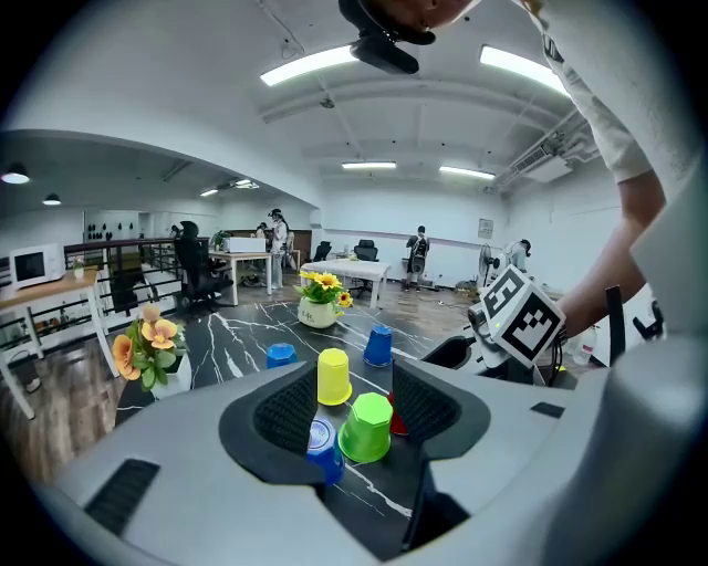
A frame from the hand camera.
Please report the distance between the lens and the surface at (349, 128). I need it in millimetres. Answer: 2646 millimetres.
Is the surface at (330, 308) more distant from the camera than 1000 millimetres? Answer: No.
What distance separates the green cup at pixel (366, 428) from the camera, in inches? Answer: 6.1 inches.
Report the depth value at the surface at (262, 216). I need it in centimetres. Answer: 526.9 centimetres.
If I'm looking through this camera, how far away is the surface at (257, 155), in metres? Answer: 2.497 metres.
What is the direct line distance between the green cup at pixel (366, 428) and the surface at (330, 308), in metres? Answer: 0.370 metres.
